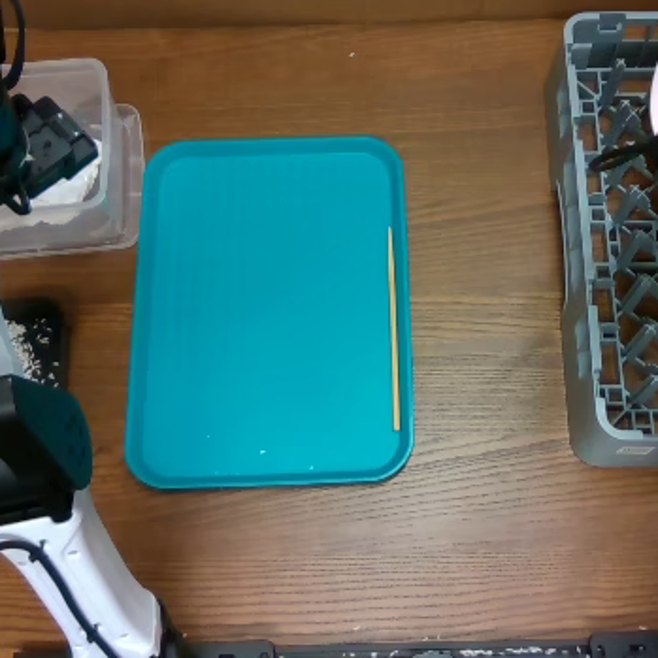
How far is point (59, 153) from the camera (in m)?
0.68
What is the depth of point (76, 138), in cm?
70.5
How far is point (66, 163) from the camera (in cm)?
68.6
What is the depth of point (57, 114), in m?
0.71
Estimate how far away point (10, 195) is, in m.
0.66
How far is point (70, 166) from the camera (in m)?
0.70
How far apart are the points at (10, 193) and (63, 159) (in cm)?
4.8
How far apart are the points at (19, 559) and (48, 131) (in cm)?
33.0
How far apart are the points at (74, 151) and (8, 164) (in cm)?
7.8
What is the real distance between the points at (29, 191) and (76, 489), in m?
0.27
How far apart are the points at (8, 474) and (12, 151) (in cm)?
24.9
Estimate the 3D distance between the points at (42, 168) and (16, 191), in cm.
2.7
